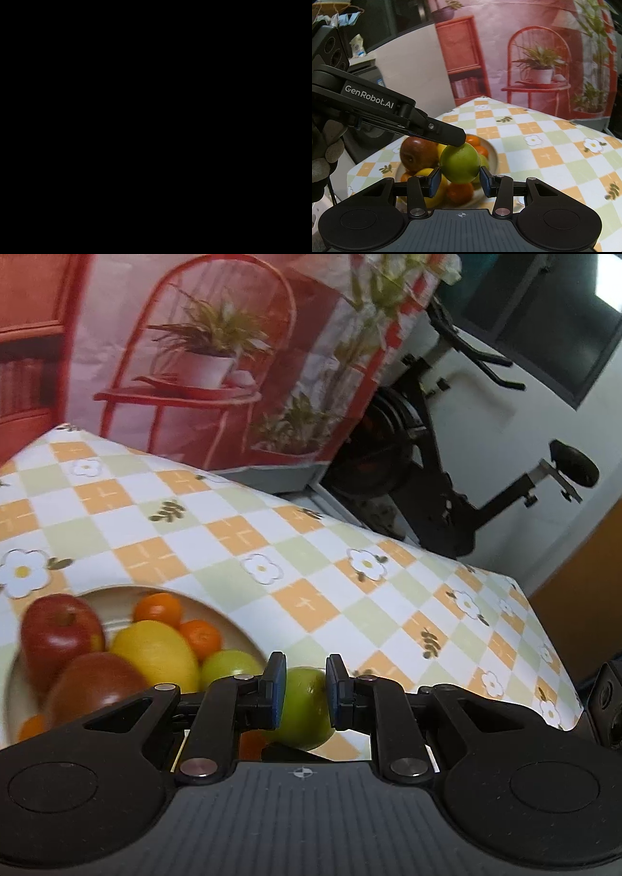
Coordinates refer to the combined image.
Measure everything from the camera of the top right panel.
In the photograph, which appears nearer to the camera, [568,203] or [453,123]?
[568,203]

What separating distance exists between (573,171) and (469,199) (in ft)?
0.623

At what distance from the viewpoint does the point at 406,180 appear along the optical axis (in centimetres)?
21.9

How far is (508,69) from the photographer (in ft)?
2.224

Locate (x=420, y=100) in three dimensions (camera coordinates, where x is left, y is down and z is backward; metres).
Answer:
(0.339, -0.296, -1.159)

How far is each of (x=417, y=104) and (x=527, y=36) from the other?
38.64 inches

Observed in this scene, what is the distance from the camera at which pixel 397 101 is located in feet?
0.259

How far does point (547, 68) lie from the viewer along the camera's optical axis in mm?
629

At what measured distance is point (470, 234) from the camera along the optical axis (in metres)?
0.044

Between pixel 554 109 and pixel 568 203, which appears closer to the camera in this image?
pixel 568 203

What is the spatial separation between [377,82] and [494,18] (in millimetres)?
986

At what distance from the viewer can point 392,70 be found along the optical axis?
3.362 ft

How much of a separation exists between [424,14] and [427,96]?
73.5cm

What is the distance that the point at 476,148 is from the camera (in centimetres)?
26.1

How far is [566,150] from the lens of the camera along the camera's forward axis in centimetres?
23.7

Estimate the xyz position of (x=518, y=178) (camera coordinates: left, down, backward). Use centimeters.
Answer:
(-9.6, 7.1, -22.0)

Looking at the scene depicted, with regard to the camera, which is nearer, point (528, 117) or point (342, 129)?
point (342, 129)

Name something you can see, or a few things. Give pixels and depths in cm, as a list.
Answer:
- pale plate (493, 153): 25.3 cm
